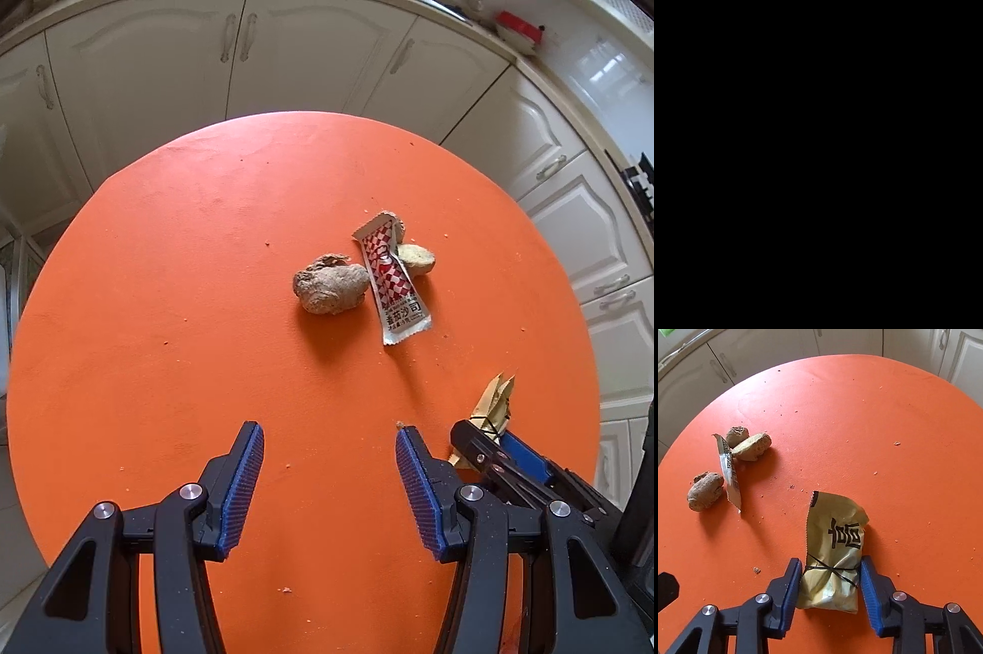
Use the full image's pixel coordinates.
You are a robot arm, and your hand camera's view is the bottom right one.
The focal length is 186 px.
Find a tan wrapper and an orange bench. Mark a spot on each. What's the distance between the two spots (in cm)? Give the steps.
Tan wrapper: pixel (833, 554), depth ≈ 10.2 cm
Orange bench: pixel (923, 468), depth ≈ 13.2 cm
Offset across the image ≈ 9.5 cm
Depth offset = 13.2 - 10.2 = 3.0 cm
Straight-line distance = sqrt(offset across the image^2 + depth offset^2) = sqrt(9.5^2 + 3.0^2) = 10.0 cm
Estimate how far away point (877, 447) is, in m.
0.14
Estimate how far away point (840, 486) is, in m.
0.14
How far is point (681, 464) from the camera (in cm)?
18.1
